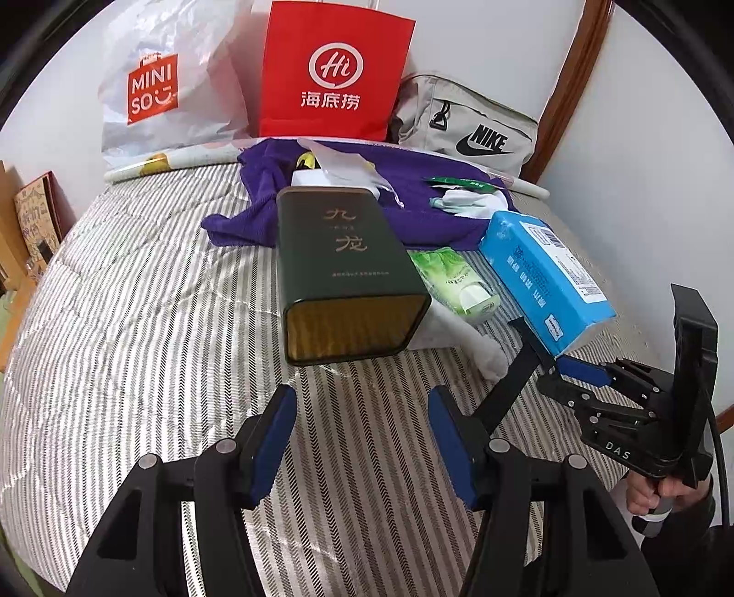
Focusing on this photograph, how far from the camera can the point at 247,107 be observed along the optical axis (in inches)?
13.99

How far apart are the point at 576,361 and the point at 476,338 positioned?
0.118 m

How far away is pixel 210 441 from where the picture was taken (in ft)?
0.443

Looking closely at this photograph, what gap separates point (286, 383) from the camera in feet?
0.547

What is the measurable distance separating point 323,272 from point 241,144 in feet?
1.075

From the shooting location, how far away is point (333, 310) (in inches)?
5.54

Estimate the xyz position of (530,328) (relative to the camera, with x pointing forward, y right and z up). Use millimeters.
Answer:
(242, 165, -8)

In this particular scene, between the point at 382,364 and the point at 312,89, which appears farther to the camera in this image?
the point at 312,89

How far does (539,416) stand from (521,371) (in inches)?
1.64

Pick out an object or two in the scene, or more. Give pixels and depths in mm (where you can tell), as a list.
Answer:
- clear plastic pouch (339, 166)
- white-and-green wrapper (464, 195): 304 mm
- striped bed (137, 285): 186 mm

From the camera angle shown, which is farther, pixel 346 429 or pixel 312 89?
pixel 312 89

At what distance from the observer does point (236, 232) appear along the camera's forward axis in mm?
216

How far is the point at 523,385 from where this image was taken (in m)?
0.200

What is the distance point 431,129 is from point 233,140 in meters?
0.341

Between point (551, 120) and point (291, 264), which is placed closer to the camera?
point (291, 264)

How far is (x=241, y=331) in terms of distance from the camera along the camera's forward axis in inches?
7.23

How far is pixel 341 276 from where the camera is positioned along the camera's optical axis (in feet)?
0.467

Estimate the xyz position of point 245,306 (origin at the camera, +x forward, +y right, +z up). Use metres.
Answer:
(0.197, -0.087, 0.011)
